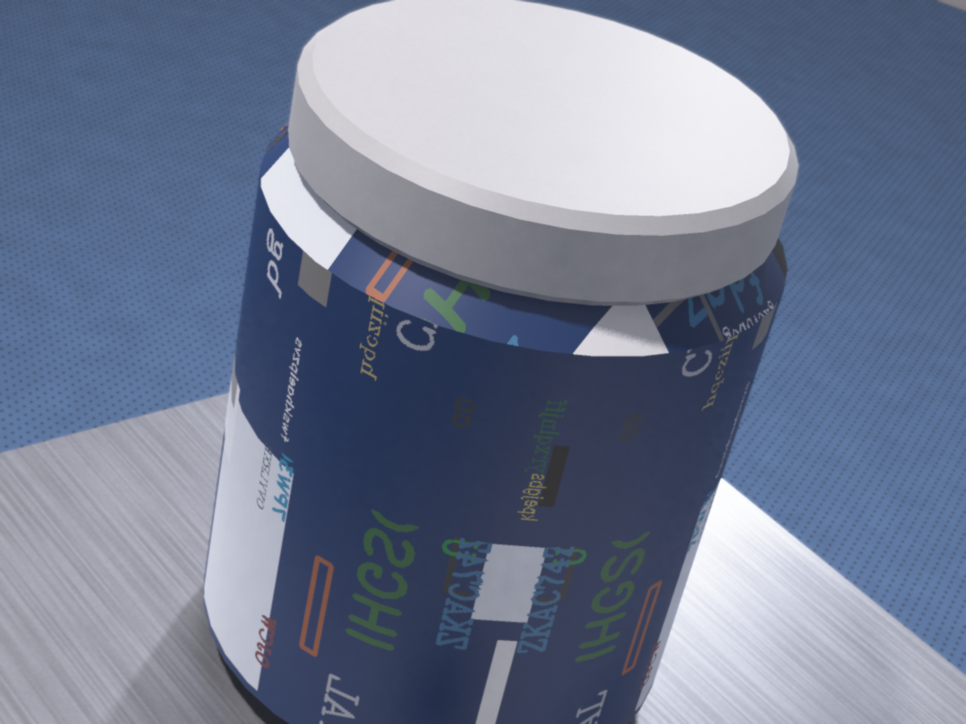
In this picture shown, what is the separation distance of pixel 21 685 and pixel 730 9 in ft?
14.14

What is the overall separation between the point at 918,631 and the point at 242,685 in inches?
89.34

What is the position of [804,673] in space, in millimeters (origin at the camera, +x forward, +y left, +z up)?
(343, -63, -61)

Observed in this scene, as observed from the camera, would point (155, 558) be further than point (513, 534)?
Yes

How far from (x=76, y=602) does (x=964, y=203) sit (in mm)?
3592

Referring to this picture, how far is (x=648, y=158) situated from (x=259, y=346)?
68 millimetres

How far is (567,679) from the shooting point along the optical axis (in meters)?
0.29

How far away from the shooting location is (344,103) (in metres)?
0.26

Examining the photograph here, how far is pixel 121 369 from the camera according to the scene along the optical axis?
103.10 inches

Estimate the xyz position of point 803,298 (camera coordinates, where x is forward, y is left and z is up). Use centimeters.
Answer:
(322.0, -59.1, 11.6)

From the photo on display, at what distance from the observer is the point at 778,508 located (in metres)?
2.65

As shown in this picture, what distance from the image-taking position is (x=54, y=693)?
300mm

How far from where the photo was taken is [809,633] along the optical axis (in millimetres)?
353

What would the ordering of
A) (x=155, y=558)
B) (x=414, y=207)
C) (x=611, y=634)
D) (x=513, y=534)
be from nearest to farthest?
(x=414, y=207)
(x=513, y=534)
(x=611, y=634)
(x=155, y=558)

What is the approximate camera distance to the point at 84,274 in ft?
9.25

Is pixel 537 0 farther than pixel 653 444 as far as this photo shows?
Yes

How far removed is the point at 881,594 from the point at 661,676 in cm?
226.2

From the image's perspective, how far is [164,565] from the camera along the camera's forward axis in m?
0.33

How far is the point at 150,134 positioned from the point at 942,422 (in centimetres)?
152.5

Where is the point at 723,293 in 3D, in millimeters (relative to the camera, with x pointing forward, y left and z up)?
(262, -36, 10)

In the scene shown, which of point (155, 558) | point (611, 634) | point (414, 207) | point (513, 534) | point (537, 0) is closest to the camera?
point (414, 207)

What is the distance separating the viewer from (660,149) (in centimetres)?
26.3
